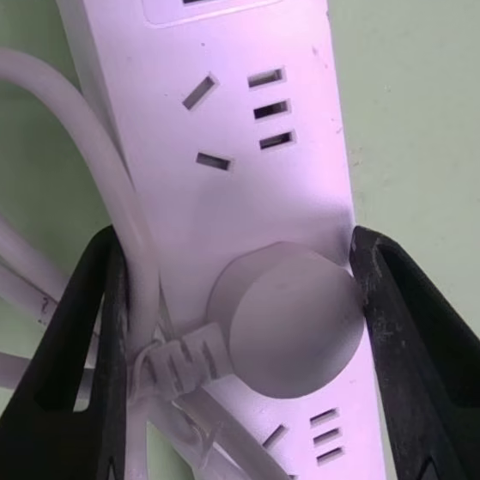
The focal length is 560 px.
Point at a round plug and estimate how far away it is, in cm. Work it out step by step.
Pixel: (297, 324)
Edges: (258, 250), (322, 387)
Size in pixels = √((322 - 258)² + (387 - 250)²) = 151 px
True size ≈ 3.6 cm
Depth = focal length × true size / size in pixels = 560 × 3.6 / 151 = 13.4 cm
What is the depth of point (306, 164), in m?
0.135
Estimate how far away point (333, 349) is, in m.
0.132
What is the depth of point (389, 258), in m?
0.121
